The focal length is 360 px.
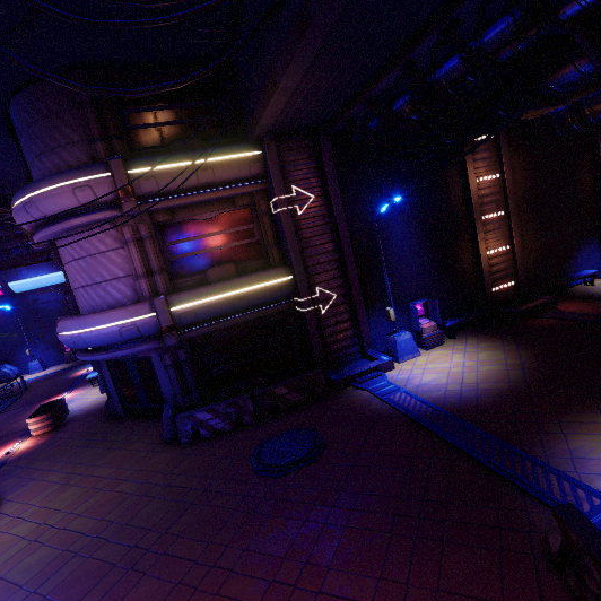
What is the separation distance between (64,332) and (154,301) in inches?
153

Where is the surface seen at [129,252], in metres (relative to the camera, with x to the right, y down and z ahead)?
(-6.03, -1.69, 13.03)

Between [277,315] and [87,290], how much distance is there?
7.06m

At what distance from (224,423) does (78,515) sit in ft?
14.2

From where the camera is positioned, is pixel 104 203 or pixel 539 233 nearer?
pixel 104 203

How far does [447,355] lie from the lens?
1358 centimetres

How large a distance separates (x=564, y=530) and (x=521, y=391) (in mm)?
5629

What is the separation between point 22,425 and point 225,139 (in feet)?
55.3

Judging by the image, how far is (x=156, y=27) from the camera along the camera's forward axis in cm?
1128

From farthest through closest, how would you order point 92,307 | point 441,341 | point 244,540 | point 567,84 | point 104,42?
point 441,341 > point 92,307 > point 104,42 > point 567,84 > point 244,540

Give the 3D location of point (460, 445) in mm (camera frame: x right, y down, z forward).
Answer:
(3687, 3341, 8152)

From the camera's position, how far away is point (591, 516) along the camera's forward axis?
221 inches

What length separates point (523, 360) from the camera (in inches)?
457

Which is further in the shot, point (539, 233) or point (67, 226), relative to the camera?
point (539, 233)

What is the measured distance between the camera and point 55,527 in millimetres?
9191

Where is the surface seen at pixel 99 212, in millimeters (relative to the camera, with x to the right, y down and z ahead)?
(-6601, -2887, 12218)

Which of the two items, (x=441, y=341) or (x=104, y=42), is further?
(x=441, y=341)

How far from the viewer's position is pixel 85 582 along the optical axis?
23.5 ft

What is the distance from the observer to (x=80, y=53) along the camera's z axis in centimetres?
1171

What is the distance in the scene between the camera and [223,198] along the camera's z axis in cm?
1380

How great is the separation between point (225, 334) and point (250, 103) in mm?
8360

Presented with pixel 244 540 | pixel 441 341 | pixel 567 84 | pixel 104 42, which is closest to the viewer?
pixel 244 540

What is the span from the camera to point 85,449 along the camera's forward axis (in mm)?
13431
